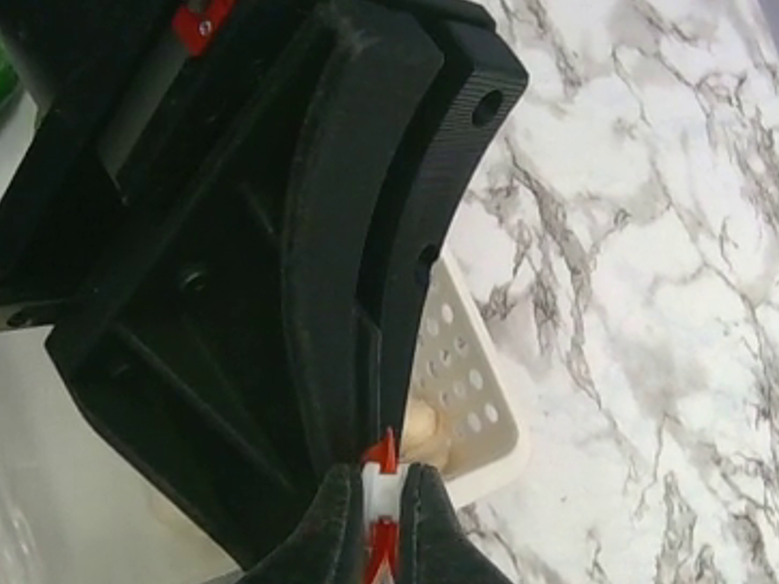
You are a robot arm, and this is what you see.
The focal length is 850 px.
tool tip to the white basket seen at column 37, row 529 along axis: 9.1 cm.
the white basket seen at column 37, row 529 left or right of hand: Left.
